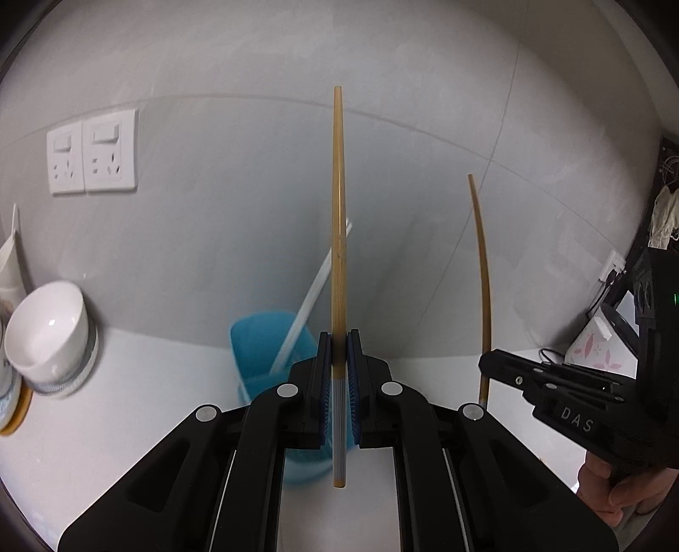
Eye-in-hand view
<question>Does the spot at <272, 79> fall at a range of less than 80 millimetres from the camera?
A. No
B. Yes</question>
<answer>A</answer>
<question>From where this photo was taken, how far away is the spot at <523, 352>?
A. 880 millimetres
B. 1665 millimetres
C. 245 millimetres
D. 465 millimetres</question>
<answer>D</answer>
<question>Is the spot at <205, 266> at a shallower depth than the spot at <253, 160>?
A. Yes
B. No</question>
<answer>B</answer>
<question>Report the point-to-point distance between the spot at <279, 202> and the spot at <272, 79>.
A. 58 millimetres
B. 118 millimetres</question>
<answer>B</answer>
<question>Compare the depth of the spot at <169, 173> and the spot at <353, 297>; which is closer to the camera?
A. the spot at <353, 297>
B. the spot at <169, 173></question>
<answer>B</answer>
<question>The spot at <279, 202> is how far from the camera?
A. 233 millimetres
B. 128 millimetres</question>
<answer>A</answer>
